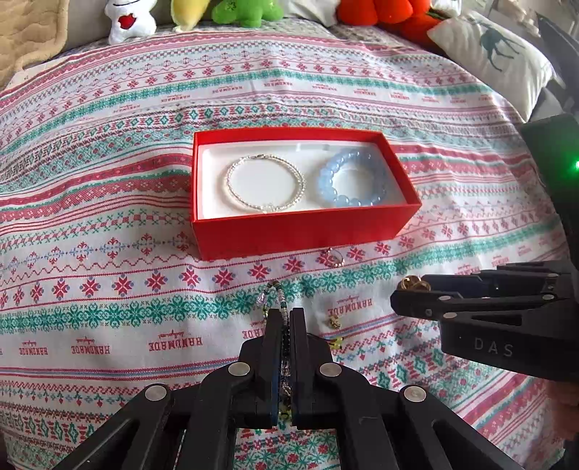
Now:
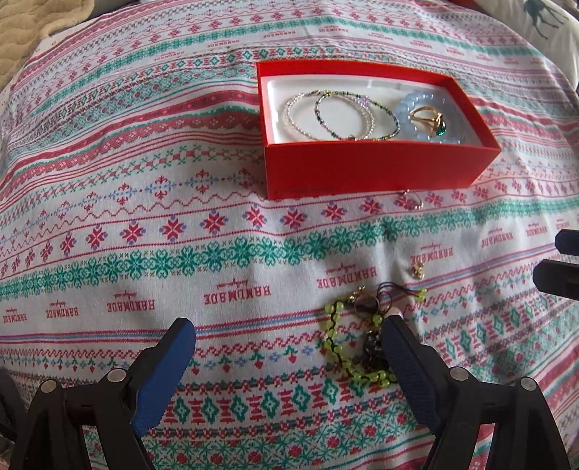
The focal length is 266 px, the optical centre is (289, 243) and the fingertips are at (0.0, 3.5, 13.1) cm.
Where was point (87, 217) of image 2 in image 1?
[52, 269]
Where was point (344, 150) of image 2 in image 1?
[262, 221]
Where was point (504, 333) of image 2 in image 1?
[427, 372]
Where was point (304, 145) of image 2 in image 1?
[225, 220]
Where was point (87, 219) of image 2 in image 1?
[52, 272]
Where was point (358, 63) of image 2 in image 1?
[287, 128]
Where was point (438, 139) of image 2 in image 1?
[355, 201]
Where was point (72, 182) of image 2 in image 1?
[38, 233]
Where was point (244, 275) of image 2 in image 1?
[180, 327]
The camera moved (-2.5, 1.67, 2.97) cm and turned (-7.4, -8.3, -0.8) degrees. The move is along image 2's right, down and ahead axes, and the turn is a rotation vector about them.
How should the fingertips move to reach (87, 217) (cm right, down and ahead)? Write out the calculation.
Match in image 1: (52, 269)
Lens distortion: too large to triangulate
Depth ≈ 15.4 cm
Right of the camera ≈ -15.0 cm
Down from the camera ≈ -1.9 cm
Offset = (right, down, depth) - fingertips = (-15.0, -1.9, 15.4) - (0.0, 3.5, 13.1) = (-15.0, -5.4, 2.3) cm
Between the fingers? no
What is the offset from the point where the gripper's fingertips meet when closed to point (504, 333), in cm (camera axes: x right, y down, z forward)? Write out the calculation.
Match in image 1: (427, 372)
Lens distortion: too large to triangulate
Depth ≈ 14.4 cm
Right of the camera ≈ 16.4 cm
Down from the camera ≈ 6.9 cm
Offset = (right, down, depth) - fingertips = (16.4, 6.9, 14.4) - (0.0, 3.5, 13.1) = (16.4, 3.4, 1.3) cm
Between the fingers? no
